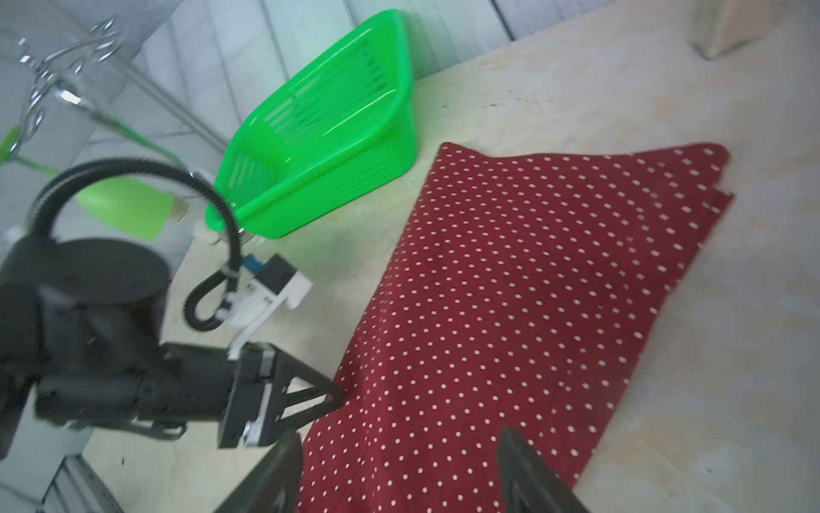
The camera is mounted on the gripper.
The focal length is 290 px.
(1) What's the distance to the fabric at <548, 248> from the camera position? Give it in inches. Use a full sentence.
Solution: The fabric at <548, 248> is at a depth of 9.7 inches.
(2) Give the horizontal offset in the image from the fingertips to the fabric at <548, 248>. Give it in inches. Use a full sentence.
Solution: Laterally, the fabric at <548, 248> lies away from the gripper tips by 4.8 inches right.
